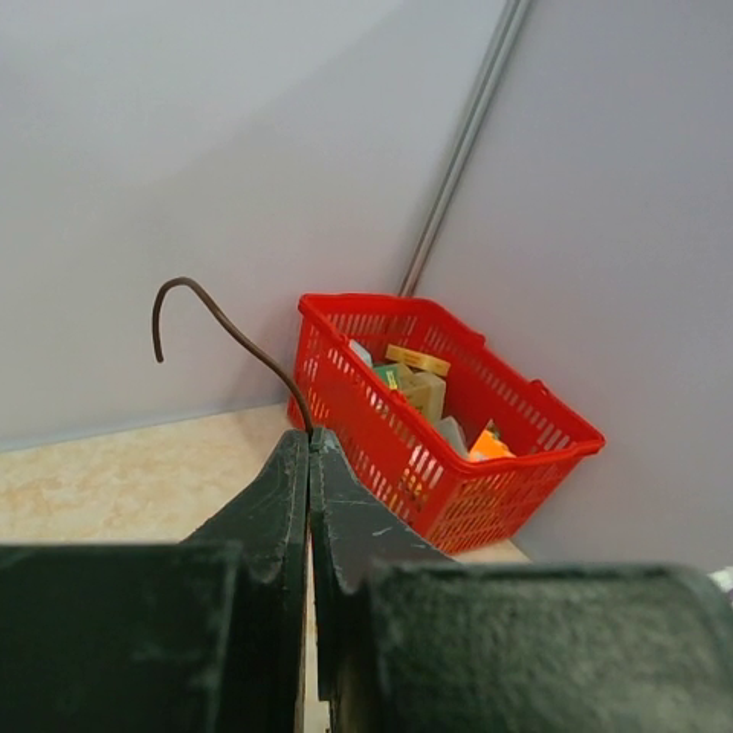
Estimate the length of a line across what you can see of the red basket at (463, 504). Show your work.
Real size ≈ 49.4 cm
Edge pixels: (300, 307), (537, 506)
Size in the image = √((537 − 300)² + (506 − 307)²) = 309 px
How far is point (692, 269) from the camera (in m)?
0.788
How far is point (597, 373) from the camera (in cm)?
90.8
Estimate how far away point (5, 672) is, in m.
0.030
